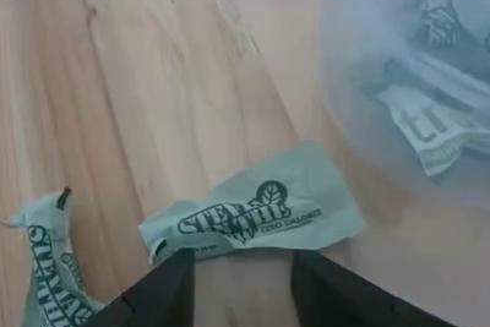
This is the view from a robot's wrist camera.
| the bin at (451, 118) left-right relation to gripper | right |
